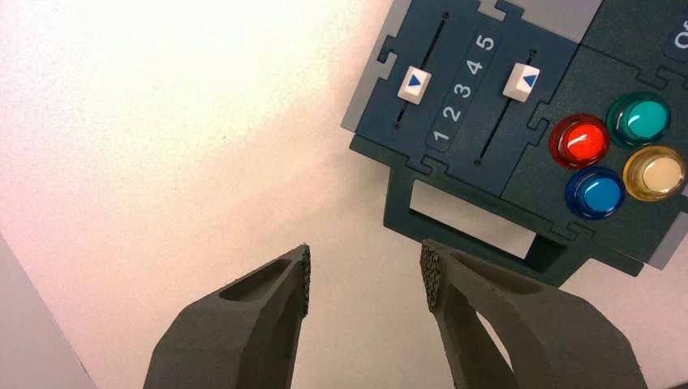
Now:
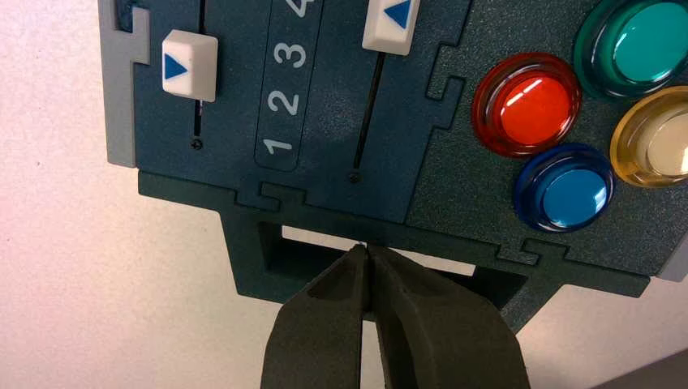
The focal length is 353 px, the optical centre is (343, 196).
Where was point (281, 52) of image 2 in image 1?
[458, 88]
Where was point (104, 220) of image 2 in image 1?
[250, 185]
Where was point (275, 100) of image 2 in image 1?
[447, 111]
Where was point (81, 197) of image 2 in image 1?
[242, 165]
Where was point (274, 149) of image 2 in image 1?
[438, 137]
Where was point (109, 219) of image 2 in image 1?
[255, 185]
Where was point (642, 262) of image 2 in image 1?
[639, 250]
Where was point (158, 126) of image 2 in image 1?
[379, 112]
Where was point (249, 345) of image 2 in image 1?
[321, 312]
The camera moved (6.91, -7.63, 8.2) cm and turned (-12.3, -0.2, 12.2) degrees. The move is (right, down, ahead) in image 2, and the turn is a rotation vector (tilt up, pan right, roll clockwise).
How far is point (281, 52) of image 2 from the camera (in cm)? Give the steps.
In image 1: (458, 88)
Lens distortion: small
With the camera's turn undone = (458, 88) rotated by (12.3, 0.2, -12.2) degrees = (435, -27)
Shift in x = 435 - 281 = 154 px
Pixels from centre = 435 - 343 = 92 px
Depth = (focal length × move right - pixels from centre × move ahead) / shift = (353 × 6.91 - 92 × 8.2) / 154 = (2439.23 - 754.4) / 154 = 1684.83 / 154 = 10.9 cm
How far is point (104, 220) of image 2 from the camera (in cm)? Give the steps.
In image 1: (250, 185)
Lens distortion: small
With the camera's turn undone = (250, 185) rotated by (12.3, 0.2, -12.2) degrees = (241, 129)
Shift in x = 241 - 104 = 137 px
Pixels from centre = 241 - 343 = -102 px
Depth = (focal length × move right - pixels from centre × move ahead) / shift = (353 × 6.91 - (-102) × 8.2) / 137 = (2439.23 - (-836.4)) / 137 = 3275.63 / 137 = 23.9 cm
